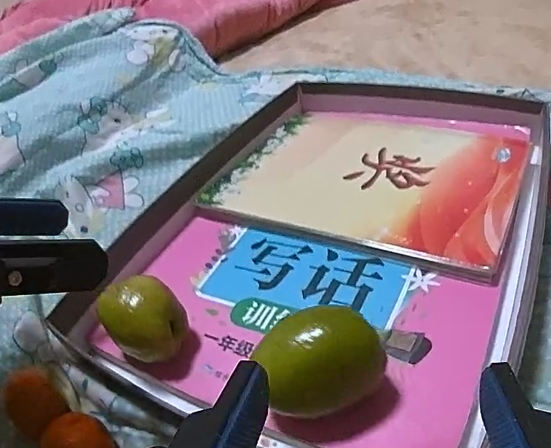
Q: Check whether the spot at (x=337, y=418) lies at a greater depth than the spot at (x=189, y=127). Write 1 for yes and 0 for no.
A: 0
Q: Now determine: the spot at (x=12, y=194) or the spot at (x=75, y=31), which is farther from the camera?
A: The spot at (x=75, y=31)
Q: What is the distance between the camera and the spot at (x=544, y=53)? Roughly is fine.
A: 46 cm
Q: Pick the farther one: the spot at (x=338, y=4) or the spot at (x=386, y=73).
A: The spot at (x=338, y=4)
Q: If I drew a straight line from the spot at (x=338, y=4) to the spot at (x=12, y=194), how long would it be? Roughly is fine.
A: 74 cm
